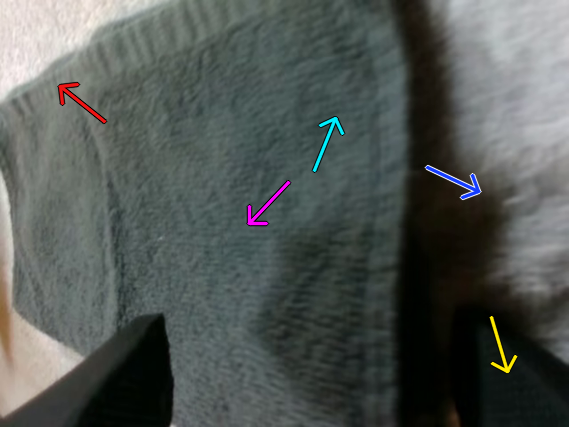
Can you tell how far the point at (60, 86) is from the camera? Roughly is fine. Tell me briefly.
Its depth is about 10 inches.
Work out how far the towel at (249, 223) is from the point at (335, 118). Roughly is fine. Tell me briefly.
Somewhere around 2 inches.
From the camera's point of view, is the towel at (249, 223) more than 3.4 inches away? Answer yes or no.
Yes.
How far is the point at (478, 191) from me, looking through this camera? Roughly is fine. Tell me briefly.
Its depth is about 4 inches.
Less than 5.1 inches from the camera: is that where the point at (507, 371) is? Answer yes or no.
Yes.
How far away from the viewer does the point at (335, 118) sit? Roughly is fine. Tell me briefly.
5 inches.
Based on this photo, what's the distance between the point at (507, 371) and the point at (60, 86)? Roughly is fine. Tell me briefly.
About 10 inches apart.
